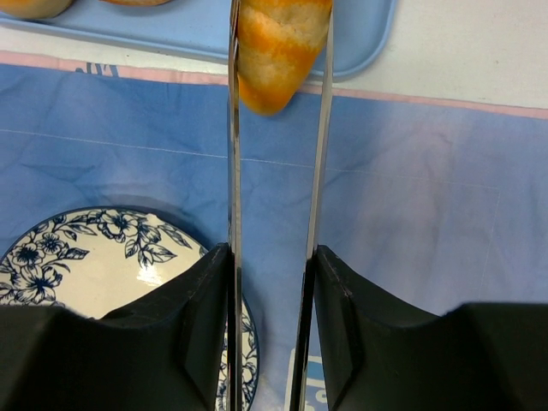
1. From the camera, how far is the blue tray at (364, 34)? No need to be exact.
Depth: 9 inches.
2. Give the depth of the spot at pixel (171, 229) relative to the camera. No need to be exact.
About 9 inches.
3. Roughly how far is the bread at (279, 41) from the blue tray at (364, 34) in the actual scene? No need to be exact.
roughly 3 inches
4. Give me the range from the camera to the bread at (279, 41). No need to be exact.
It's about 7 inches away.
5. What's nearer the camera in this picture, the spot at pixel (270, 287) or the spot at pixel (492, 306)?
Should be the spot at pixel (492, 306).
